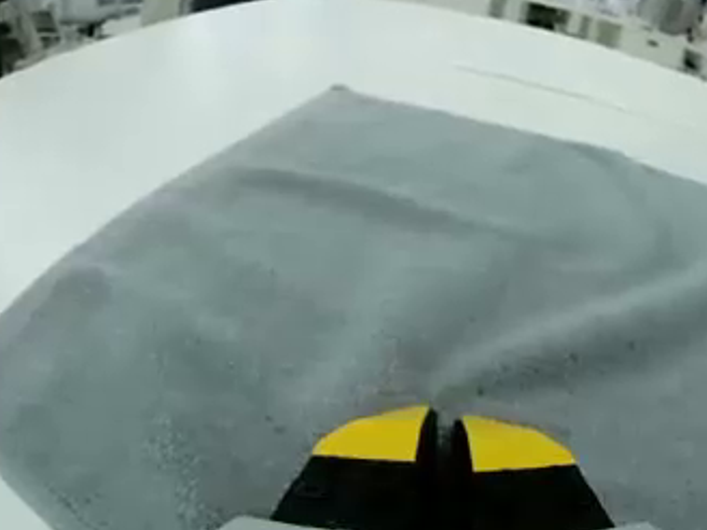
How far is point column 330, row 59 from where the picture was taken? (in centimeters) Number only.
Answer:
46.6
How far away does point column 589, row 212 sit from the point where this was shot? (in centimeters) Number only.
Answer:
22.0
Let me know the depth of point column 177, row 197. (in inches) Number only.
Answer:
8.2
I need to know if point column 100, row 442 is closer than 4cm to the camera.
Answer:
No
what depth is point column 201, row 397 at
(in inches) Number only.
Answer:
4.9
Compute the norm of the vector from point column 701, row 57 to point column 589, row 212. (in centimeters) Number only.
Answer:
288.5
